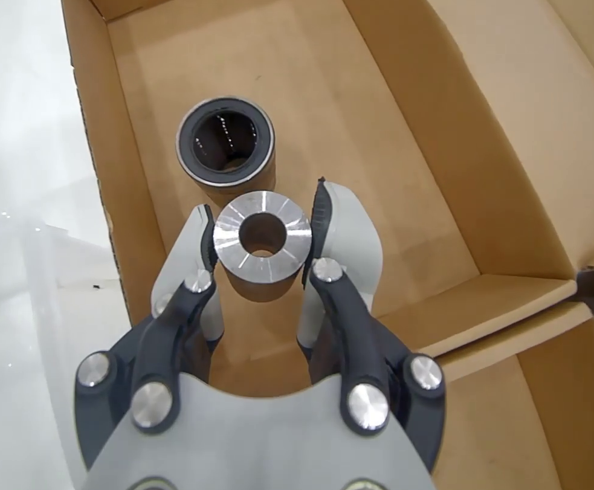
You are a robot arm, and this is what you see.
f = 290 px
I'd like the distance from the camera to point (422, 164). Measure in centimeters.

~20.8 cm

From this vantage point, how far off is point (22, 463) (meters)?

~0.189 m

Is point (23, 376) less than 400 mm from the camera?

yes

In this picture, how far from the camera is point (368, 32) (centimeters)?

~20.4 cm

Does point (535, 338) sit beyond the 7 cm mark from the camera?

yes

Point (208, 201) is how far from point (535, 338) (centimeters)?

~19.8 cm

